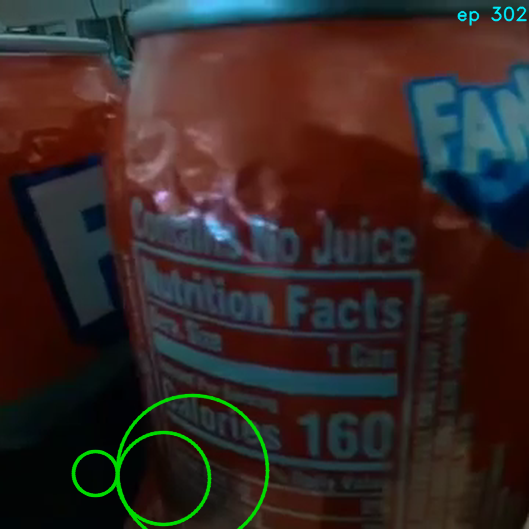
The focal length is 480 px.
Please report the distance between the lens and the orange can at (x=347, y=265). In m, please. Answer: Around 0.056 m
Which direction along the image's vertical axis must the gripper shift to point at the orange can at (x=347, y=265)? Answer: Up
